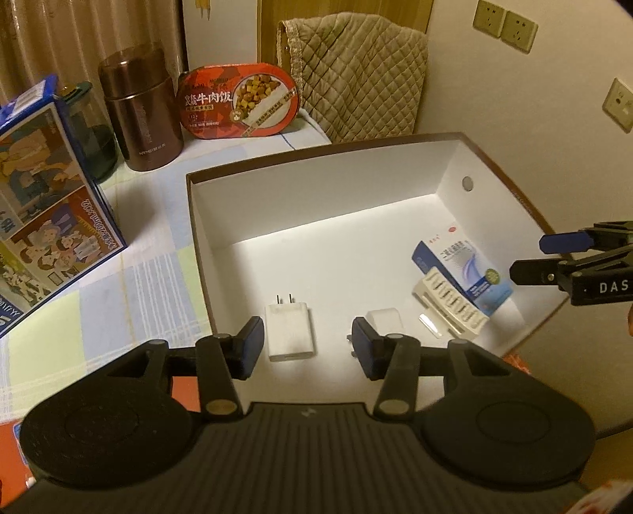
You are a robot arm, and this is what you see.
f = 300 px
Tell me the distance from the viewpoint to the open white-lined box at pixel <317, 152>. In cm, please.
It's 28.2 centimetres away.
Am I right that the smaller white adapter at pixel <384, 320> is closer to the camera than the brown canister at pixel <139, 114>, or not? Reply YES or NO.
YES.
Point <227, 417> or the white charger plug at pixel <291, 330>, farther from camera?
The farther one is the white charger plug at pixel <291, 330>.
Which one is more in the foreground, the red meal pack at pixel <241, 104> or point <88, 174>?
Point <88, 174>, I think.
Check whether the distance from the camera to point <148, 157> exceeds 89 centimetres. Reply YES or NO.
NO.
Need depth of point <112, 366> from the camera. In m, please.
That's 0.069 metres.
